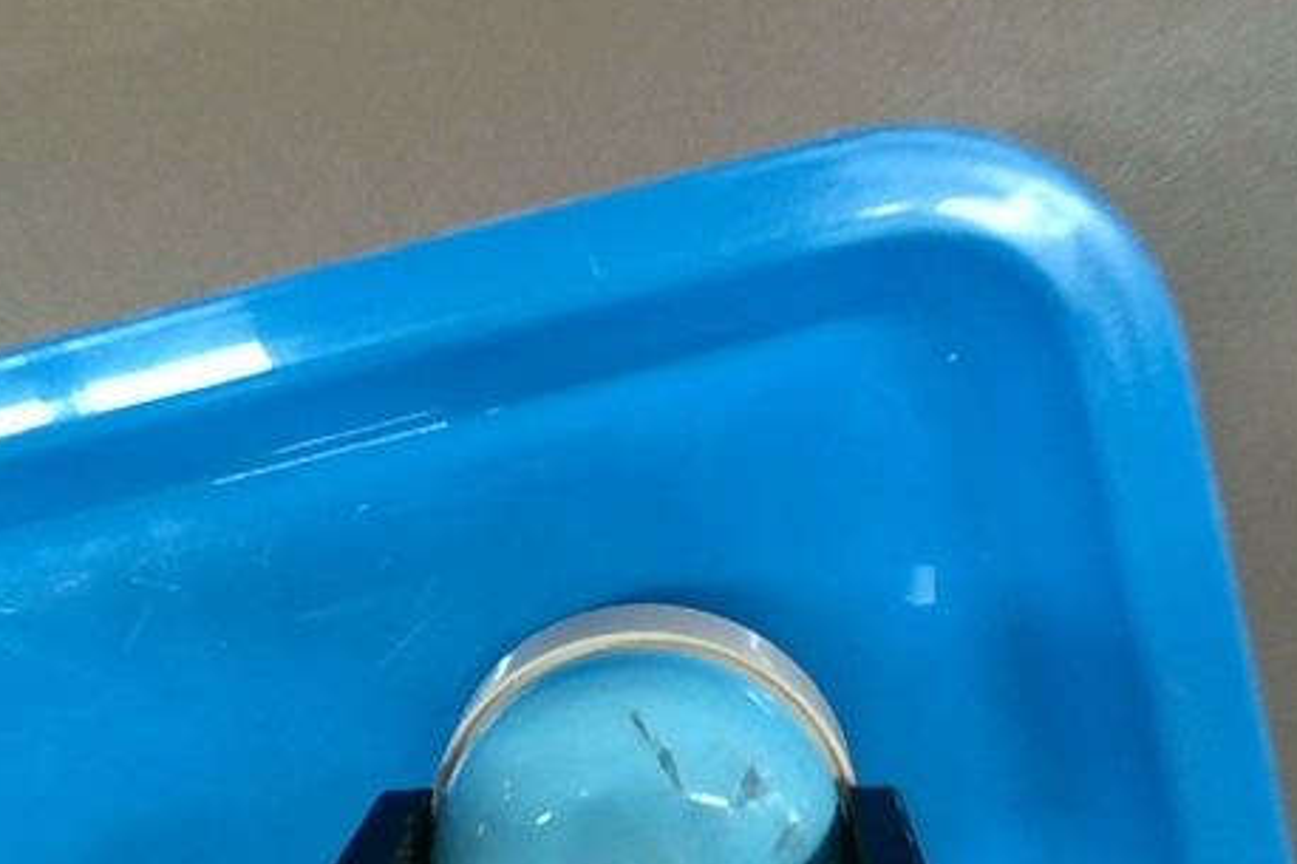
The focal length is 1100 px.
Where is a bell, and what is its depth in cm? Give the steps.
Location: (641, 845)
Edges: (431, 848), (842, 848)
Span in pixels = 842 - 431 = 411 px
Actual span ≈ 5.4 cm
Distance from the camera = focal length * actual span / span in pixels = 1100 * 5.4 / 411 = 14.5 cm
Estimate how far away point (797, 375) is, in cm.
17.4
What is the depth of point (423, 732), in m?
0.181
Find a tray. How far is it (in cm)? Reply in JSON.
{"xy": [1043, 409], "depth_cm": 15.6}
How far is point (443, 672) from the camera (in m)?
0.180
